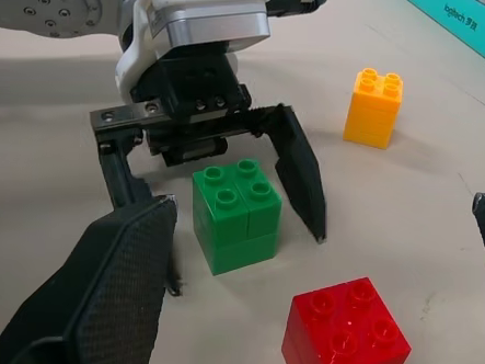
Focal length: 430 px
(1) Does the left side of the frame lie nearer to the yellow cube located at x=376, y=101 than the right side does?
Solution: No
(2) Which side of the yellow cube located at x=376, y=101, right or left from the camera's view, is nearer to the green cube located at x=235, y=200 for a hand to reach in?
Solution: Left
(3) If the robot shifts sideways to the camera's right, does it go away from or toward the red cube located at x=347, y=350?
Solution: Toward
(4) Suppose the camera were aimed squarely at the red cube located at x=347, y=350. Which way, left or right, should it pan to center the green cube located at x=235, y=200?
Solution: Left
